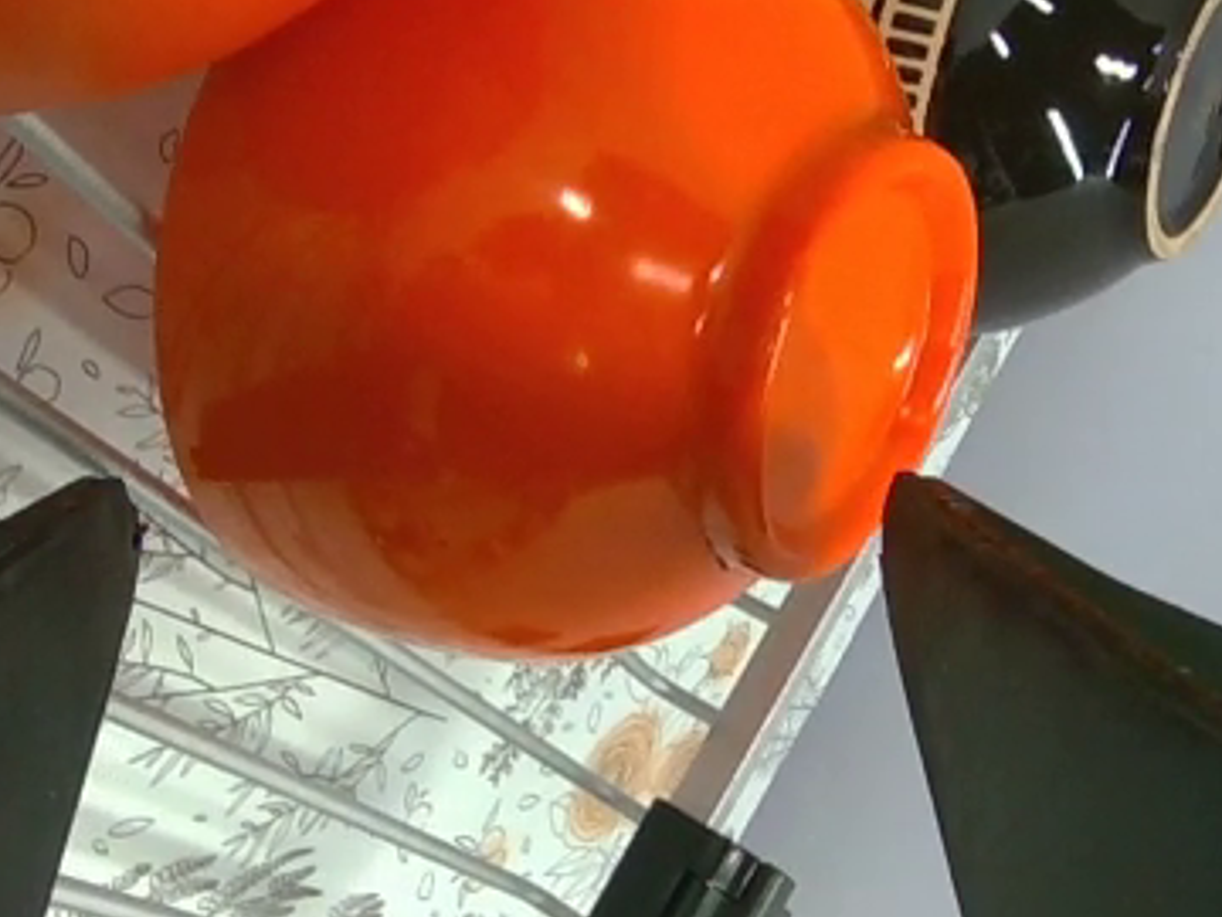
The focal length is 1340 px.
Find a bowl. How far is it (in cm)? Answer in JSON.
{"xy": [565, 286], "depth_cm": 12.9}
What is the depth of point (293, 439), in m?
0.140
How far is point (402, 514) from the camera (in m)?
0.139
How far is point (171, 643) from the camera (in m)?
0.228
